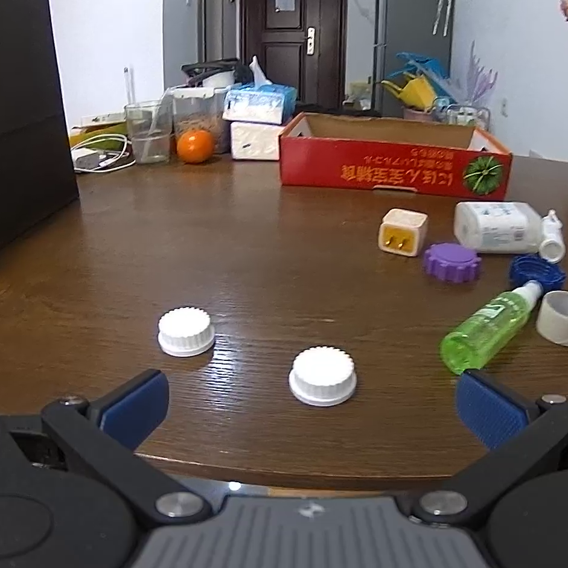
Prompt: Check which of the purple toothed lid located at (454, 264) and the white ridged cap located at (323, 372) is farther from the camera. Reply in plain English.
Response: When the purple toothed lid located at (454, 264) and the white ridged cap located at (323, 372) are compared by camera distance, the farther is the purple toothed lid.

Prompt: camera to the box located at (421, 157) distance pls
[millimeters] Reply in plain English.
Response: The box located at (421, 157) lies at roughly 594 mm from the camera.

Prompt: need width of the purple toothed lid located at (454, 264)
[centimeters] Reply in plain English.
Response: The estimated width of the purple toothed lid located at (454, 264) is 5.2 cm.

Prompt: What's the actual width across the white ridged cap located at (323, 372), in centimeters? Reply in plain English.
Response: The estimated width of the white ridged cap located at (323, 372) is 4.0 cm.

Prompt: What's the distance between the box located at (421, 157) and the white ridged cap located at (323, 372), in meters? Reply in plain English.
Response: The direct distance between the box located at (421, 157) and the white ridged cap located at (323, 372) works out to 0.412 m.

